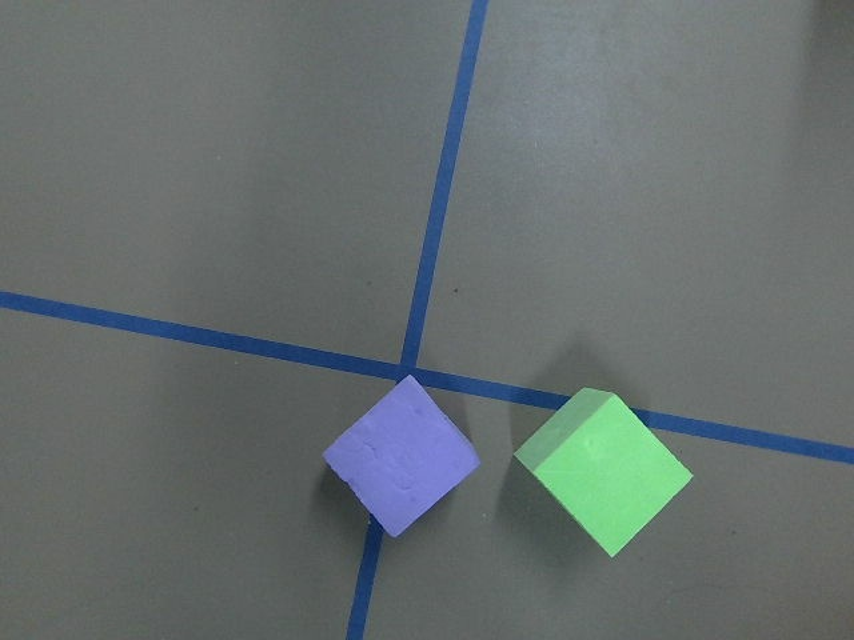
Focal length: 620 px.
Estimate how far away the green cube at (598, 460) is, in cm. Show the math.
Physical size: about 7.6 cm
Endpoints: (555, 415), (653, 517)
Apparent size = sqrt((653 - 555)^2 + (517 - 415)^2) = 141 px
Depth = focal length * physical size / apparent size = 620 * 7.6 / 141 = 33.4 cm
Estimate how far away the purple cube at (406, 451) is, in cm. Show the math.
Physical size: about 6.1 cm
Endpoints: (357, 495), (446, 417)
Apparent size = sqrt((446 - 357)^2 + (495 - 417)^2) = 118 px
Depth = focal length * physical size / apparent size = 620 * 6.1 / 118 = 32.1 cm
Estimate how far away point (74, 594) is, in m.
0.371
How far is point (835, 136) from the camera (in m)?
0.390
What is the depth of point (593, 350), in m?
0.382
